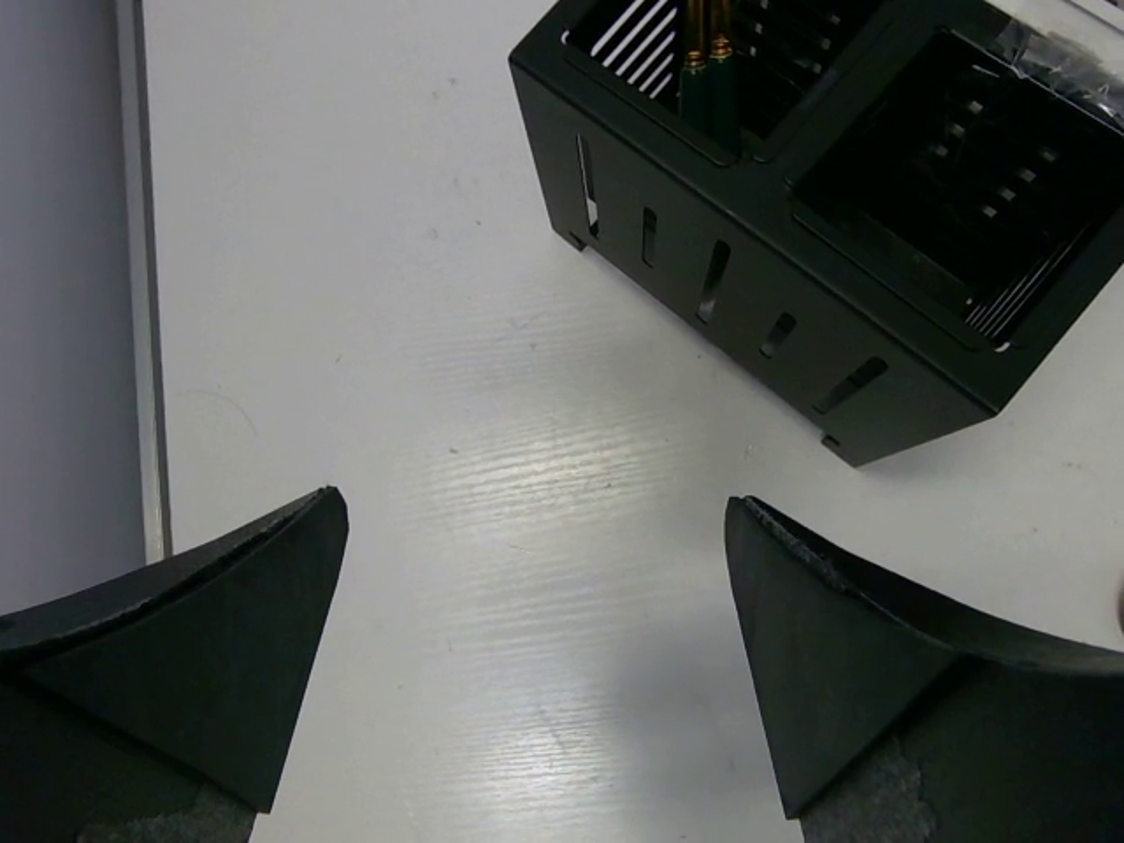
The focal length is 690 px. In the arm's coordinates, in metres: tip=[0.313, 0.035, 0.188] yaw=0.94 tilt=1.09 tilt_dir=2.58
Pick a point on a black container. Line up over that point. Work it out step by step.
Black container: pixel (907, 229)
Where the gripper would land: (596, 541)
Offset right in the picture ≈ 0.140 m
Offset up in the picture ≈ 0.136 m
Picture right, in the arm's axes = (cos(yaw), sin(yaw)) = (cos(0.94), sin(0.94)) = (0.590, 0.808)
Picture up, in the arm's axes = (-sin(yaw), cos(yaw)) = (-0.808, 0.590)
Move = offset right · picture right + offset up · picture up = 0.140 · (0.590, 0.808) + 0.136 · (-0.808, 0.590) = (-0.027, 0.193) m
Target = tip + move = (0.313, 0.035) + (-0.027, 0.193) = (0.286, 0.228) m
Length of the move = √((-0.027)² + 0.193²) = 0.195 m
Lined up already (within 0.02 m)? 0.195 ≥ 0.02, so no
